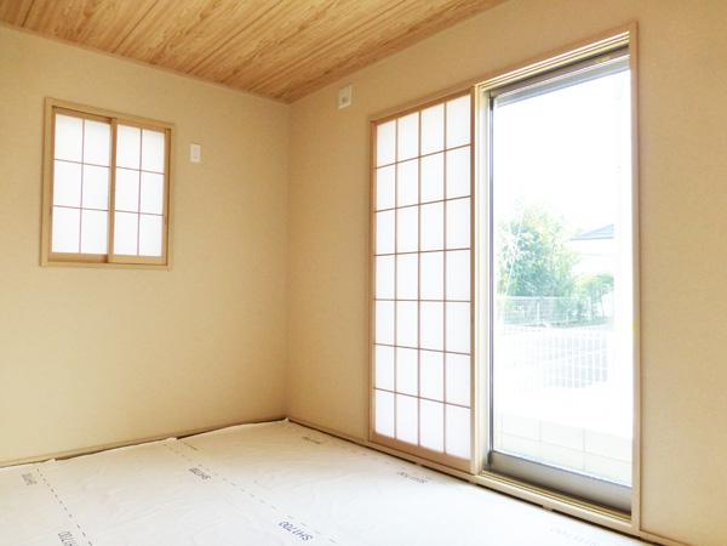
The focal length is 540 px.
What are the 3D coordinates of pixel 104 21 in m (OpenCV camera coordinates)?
(-1.63, -1.59, 3.40)

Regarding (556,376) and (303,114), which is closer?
(556,376)

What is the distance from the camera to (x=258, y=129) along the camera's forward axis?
4.70 m

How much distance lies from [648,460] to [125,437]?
3.39 m

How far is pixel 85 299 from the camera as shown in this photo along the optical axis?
3779mm

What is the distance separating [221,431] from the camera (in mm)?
4305

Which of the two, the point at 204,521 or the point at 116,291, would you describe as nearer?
the point at 204,521

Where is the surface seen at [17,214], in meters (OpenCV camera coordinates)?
(-2.26, -0.38, 3.52)

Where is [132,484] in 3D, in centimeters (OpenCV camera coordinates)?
(-134, 123, 312)

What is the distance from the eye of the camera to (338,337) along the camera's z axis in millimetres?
4297

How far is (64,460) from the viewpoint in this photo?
141 inches

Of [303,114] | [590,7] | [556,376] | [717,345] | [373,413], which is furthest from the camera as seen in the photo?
[303,114]

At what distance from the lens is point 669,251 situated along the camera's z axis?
2.46 metres

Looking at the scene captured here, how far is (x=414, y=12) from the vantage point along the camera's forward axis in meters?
3.28

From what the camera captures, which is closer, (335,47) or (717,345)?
(717,345)

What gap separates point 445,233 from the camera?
137 inches

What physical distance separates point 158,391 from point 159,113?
6.97 feet

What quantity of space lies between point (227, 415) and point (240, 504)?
1665 millimetres

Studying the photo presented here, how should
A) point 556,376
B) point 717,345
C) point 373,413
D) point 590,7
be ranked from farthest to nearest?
point 373,413, point 556,376, point 590,7, point 717,345

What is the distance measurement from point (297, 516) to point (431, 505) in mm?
716

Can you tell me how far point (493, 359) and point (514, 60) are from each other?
176 cm

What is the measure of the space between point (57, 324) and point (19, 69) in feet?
5.57

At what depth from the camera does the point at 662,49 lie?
250 centimetres
